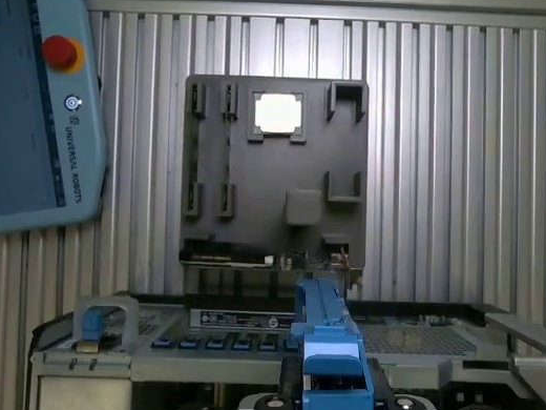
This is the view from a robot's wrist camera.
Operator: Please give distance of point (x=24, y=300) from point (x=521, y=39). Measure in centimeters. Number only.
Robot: 64.8
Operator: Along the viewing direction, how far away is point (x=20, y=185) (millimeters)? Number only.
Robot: 445
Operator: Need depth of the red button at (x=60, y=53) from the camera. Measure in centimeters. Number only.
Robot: 41.9
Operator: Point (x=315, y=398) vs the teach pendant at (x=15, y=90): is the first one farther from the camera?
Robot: No.
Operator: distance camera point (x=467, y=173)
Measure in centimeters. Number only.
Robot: 46.0
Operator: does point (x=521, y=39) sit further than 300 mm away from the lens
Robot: Yes.
